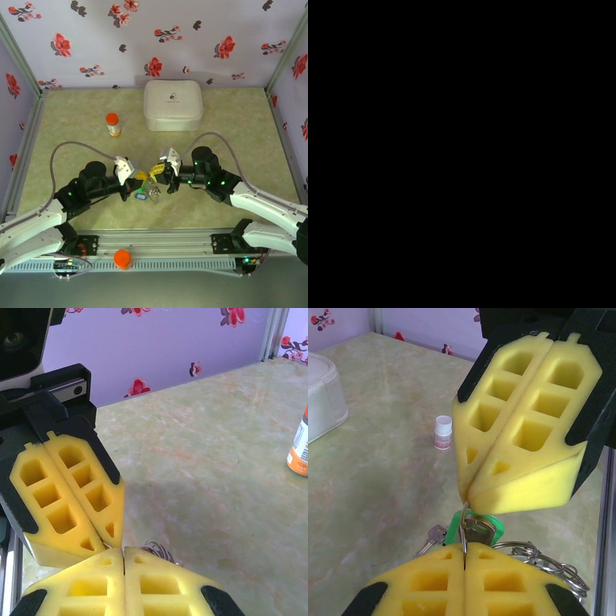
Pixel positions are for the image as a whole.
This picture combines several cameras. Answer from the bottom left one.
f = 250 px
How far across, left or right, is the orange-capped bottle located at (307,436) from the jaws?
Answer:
Right 9.7 inches
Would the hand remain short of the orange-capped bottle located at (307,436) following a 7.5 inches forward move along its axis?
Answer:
Yep
